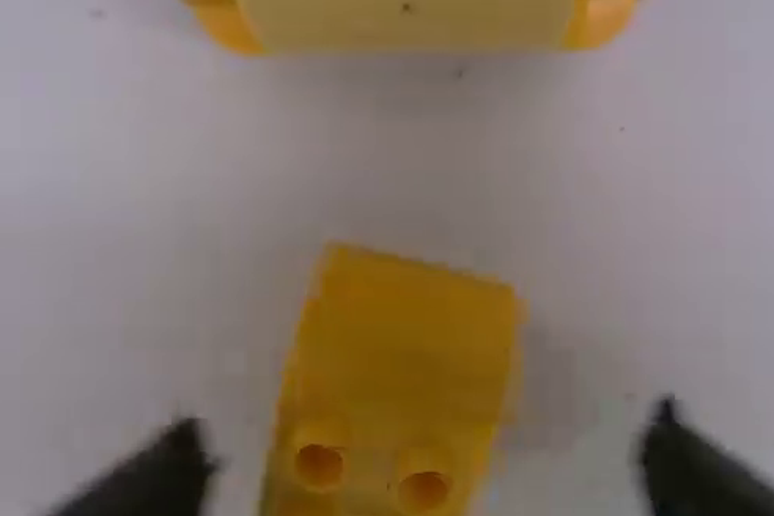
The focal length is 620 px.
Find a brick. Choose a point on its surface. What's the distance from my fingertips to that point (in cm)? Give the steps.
Where the fingertips would meet: at (414, 452), depth ≈ 9.5 cm
Brick: at (398, 381), depth ≈ 8.7 cm
Forward = object depth − fingertip depth = 8.7 − 9.5 = -0.8 cm
Right of the fingertips ≈ -0.2 cm
Down from the fingertips ≈ -1.3 cm
Distance = √(forward² + right² + down²) = √((-0.8)² + (-0.2)² + (-1.3)²) = 1.5 cm
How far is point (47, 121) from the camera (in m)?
0.099
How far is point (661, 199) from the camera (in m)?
0.098
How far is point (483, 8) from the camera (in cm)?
6.3
